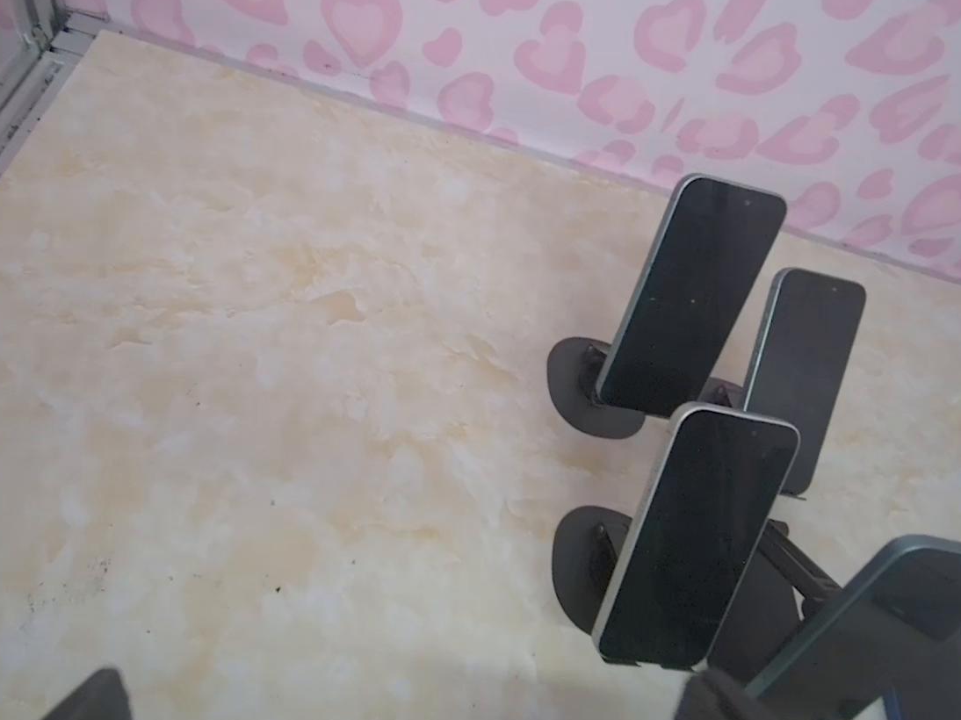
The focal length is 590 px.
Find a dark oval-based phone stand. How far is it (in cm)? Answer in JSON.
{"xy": [579, 355], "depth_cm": 47.2}
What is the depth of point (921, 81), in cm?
51.0
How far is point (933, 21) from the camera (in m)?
0.475
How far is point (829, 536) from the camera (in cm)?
44.4
